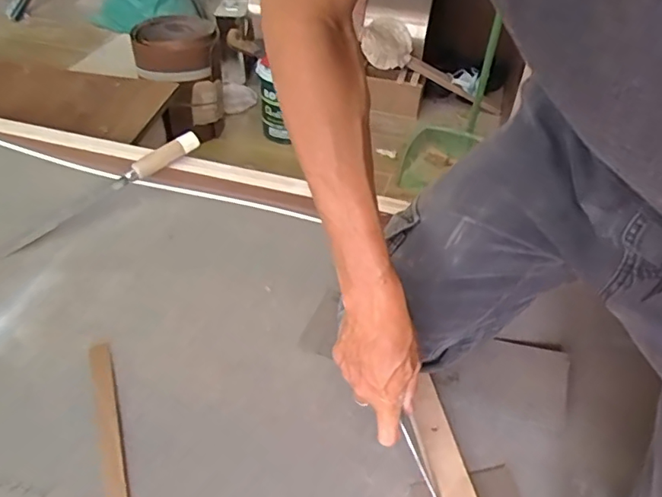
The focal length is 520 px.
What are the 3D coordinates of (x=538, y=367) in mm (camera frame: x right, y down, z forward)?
(242, 139, 607)

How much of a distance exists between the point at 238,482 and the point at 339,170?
32.0 cm

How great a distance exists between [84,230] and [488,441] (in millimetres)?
593

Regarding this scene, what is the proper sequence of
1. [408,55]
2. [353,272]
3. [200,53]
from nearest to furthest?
[353,272], [200,53], [408,55]

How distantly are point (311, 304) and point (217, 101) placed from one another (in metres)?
1.07

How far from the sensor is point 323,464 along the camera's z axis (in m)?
0.53

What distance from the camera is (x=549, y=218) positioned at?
46.5 cm

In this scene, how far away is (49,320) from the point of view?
2.091 ft

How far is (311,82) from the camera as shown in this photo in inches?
15.31

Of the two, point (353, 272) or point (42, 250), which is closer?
point (353, 272)

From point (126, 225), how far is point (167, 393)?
0.939 ft

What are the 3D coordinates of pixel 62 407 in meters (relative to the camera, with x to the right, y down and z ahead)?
(-0.285, 0.169, 0.553)

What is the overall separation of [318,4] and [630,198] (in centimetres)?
27.8

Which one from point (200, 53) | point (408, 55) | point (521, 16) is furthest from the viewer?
point (408, 55)

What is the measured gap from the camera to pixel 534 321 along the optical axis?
65.8 cm

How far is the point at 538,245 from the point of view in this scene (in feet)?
1.53

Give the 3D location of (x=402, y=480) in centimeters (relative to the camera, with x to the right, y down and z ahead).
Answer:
(7.1, 23.1, 51.8)

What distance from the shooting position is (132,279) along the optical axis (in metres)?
0.68

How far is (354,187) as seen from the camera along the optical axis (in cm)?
42.0

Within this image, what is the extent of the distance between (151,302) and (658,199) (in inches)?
21.82

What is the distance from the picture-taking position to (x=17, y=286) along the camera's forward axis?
26.33 inches

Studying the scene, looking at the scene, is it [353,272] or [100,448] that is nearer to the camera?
[353,272]

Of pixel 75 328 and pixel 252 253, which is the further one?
pixel 252 253
